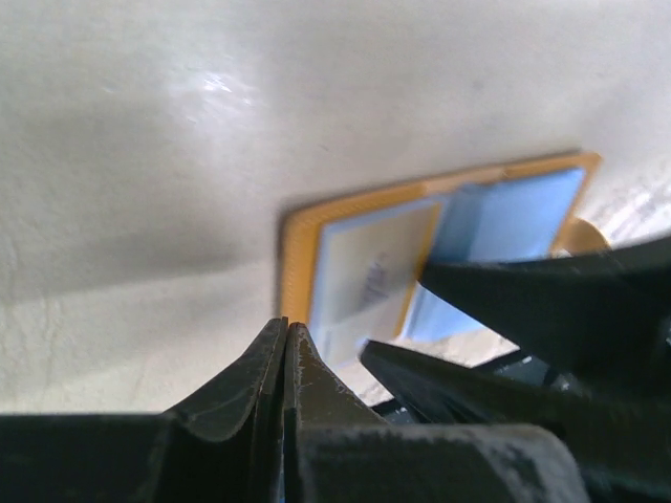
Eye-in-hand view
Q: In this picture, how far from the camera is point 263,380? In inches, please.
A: Roughly 3.6 inches.
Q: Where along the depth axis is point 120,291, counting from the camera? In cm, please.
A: Roughly 14.2 centimetres.
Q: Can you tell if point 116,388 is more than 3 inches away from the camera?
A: Yep.
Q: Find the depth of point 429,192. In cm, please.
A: Roughly 18.2 centimetres.
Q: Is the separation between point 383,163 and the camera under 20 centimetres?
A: Yep.
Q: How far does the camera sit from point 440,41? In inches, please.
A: Roughly 5.6 inches.
